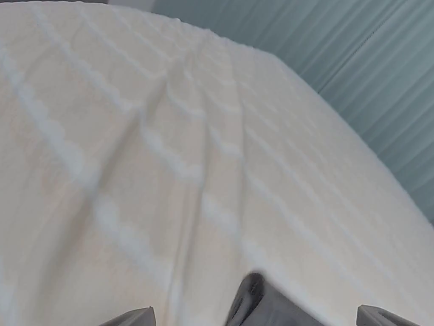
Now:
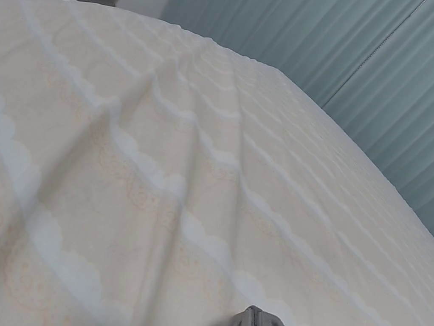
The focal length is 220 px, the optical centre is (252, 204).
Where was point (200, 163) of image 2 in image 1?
[212, 154]
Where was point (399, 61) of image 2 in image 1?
[395, 46]
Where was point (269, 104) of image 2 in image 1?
[267, 95]
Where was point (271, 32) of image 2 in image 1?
[268, 18]
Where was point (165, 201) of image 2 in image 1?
[189, 184]
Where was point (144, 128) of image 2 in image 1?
[165, 126]
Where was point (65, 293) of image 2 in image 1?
[126, 252]
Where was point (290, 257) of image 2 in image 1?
[286, 228]
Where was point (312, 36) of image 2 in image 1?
[308, 22]
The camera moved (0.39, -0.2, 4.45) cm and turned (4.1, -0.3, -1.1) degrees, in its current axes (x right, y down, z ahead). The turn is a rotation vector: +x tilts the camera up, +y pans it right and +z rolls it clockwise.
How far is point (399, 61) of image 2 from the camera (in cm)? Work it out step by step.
Same point in image 1: (395, 46)
Lens distortion: too large to triangulate
Depth by eye ≈ 105.3 cm
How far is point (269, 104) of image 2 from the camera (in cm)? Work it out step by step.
Same point in image 1: (267, 95)
Lens distortion: too large to triangulate
Depth by eye ≈ 42.5 cm
